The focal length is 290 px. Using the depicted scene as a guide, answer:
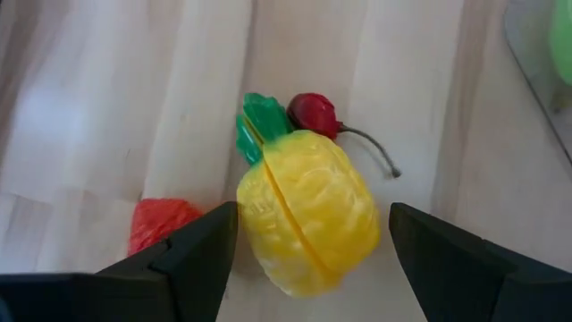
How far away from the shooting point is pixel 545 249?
0.409 feet

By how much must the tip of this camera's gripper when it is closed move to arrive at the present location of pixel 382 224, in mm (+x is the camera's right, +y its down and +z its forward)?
(32, 8, 20)

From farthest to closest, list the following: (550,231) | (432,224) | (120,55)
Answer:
(120,55) > (550,231) > (432,224)

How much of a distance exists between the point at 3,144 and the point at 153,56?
88mm

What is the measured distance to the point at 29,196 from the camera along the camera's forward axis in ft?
0.47

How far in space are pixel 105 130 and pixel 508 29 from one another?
0.20 metres

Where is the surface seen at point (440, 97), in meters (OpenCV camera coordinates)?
(0.070, -0.031, 0.133)

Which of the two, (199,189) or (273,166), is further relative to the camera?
(199,189)

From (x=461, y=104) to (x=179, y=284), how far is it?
5.36 inches

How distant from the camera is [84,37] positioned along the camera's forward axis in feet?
0.48

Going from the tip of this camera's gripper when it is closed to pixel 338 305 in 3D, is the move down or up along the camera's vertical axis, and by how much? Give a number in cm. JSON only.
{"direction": "down", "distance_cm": 4.4}

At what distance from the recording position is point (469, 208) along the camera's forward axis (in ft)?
0.42

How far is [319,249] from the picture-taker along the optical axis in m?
0.09

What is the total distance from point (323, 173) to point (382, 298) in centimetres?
7.2

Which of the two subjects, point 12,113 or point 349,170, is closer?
point 349,170

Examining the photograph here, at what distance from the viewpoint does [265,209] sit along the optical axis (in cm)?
9.6

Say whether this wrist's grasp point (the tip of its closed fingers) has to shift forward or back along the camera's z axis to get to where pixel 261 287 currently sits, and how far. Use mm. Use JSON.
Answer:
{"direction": "forward", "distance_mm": 22}

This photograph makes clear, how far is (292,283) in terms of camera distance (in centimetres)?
9.8

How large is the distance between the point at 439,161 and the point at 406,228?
0.05 metres

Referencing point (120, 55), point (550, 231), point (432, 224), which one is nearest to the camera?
point (432, 224)

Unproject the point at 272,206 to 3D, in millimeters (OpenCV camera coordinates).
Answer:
(-5, 14, 94)

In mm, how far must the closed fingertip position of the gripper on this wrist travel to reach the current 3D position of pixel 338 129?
41

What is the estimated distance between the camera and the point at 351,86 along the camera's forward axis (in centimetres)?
13.7

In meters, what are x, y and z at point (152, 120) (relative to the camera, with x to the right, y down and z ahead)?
(-0.067, -0.022, 0.142)

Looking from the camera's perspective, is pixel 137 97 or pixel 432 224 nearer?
pixel 432 224

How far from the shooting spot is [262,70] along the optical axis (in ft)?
0.46

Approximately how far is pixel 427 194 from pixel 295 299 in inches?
2.99
